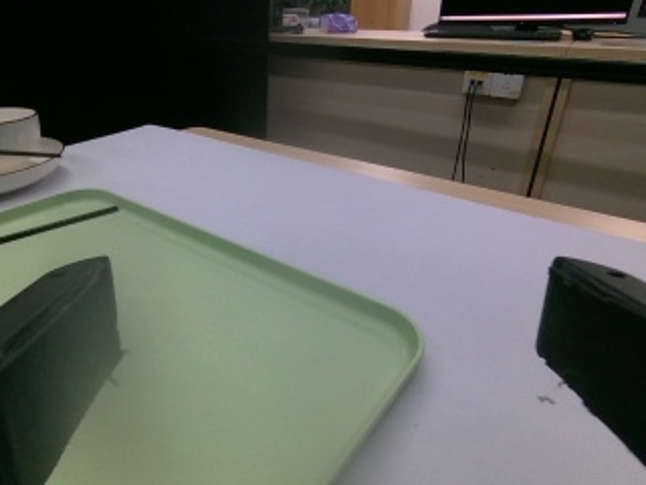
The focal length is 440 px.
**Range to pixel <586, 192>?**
~141.2 centimeters

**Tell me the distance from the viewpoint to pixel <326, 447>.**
~19.5 centimeters

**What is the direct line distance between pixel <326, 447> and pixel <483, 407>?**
~8.3 centimeters

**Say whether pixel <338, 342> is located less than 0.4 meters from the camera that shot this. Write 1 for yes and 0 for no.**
1

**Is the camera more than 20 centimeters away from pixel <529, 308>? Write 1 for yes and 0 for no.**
1

